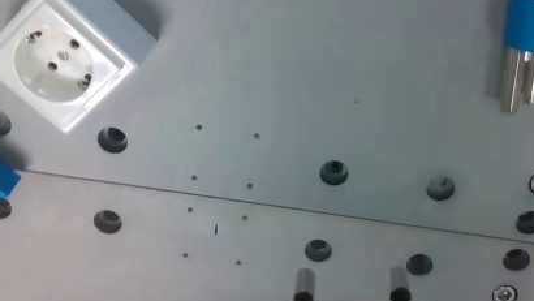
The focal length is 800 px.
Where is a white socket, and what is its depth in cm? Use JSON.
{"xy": [70, 43], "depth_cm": 43.2}
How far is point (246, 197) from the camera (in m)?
0.51
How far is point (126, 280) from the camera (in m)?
0.54
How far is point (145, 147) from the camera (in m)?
0.50
